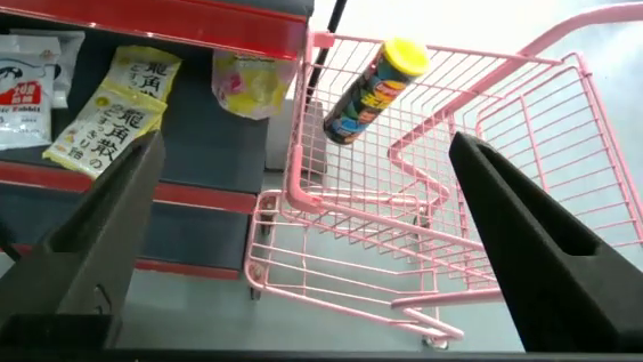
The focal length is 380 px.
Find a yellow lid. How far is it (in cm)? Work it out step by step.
Location: (407, 57)
Opposite edges: (383, 44), (428, 66)
Size in the image = √((428 − 383)² + (66 − 44)²) = 50 px
Physical size ≈ 6.4 cm
Depth = focal length × physical size ÷ size in the image = 380 × 6.4 ÷ 50 = 48.6 cm
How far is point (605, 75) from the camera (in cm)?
190.7
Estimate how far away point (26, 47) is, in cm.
68.4
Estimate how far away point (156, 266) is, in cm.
99.2
